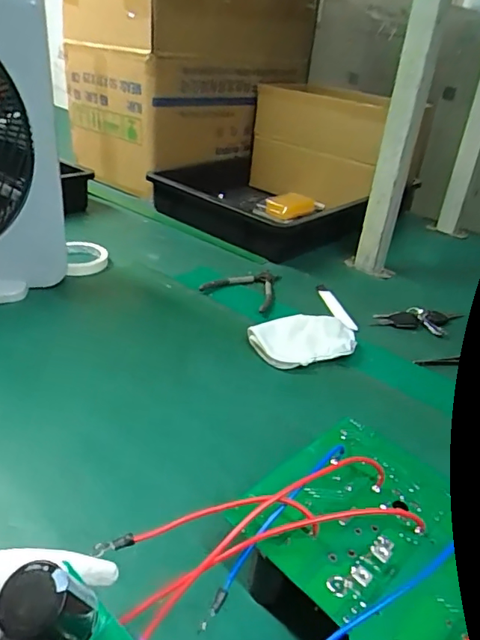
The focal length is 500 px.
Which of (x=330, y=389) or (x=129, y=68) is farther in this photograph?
(x=129, y=68)

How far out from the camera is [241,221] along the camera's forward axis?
2.921 ft

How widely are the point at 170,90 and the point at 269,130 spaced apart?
239 mm

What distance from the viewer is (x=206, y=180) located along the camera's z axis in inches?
44.45

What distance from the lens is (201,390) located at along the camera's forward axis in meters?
0.538

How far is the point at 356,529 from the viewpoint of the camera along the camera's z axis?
345 millimetres

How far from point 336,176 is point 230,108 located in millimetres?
283

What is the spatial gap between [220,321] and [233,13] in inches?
26.57

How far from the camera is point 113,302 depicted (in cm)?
70.0

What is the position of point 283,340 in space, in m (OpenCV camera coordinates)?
(0.054, 0.025, 0.614)

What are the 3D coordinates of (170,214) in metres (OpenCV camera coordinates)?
(-0.139, -0.209, 0.988)

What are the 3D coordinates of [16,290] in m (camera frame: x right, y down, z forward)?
(-0.301, -0.040, 0.668)

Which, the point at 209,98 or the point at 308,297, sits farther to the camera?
the point at 209,98

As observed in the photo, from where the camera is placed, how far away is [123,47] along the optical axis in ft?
3.140

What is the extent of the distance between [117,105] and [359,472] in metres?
0.916

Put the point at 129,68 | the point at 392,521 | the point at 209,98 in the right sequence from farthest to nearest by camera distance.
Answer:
1. the point at 209,98
2. the point at 129,68
3. the point at 392,521

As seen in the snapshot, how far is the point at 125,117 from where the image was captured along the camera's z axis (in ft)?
3.363

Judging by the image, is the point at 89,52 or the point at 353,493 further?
the point at 89,52

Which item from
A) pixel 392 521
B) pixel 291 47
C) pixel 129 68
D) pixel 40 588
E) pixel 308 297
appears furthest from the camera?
pixel 291 47

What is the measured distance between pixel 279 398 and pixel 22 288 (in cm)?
38.4

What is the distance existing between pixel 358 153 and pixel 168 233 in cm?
43.1

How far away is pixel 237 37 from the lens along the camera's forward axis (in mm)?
1035

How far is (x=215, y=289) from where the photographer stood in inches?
29.23
